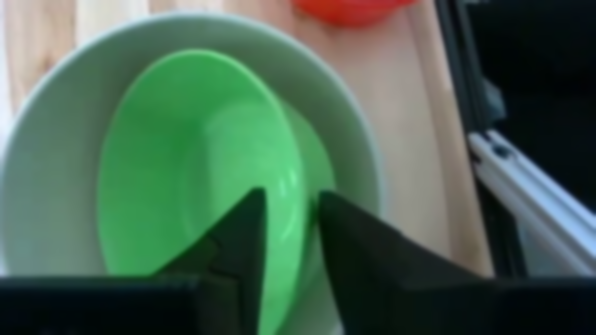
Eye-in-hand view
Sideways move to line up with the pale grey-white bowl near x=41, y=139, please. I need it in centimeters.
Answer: Left 9.7 cm
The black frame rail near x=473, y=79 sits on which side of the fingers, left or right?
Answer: Right
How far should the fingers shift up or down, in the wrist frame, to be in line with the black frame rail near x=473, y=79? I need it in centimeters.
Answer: Up 1.6 cm
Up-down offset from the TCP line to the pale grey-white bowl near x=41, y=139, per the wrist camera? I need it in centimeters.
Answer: Up 0.9 cm
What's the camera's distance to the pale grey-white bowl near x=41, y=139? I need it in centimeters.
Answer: About 13.8 cm
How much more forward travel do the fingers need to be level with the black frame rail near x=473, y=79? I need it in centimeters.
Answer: About 13.4 cm
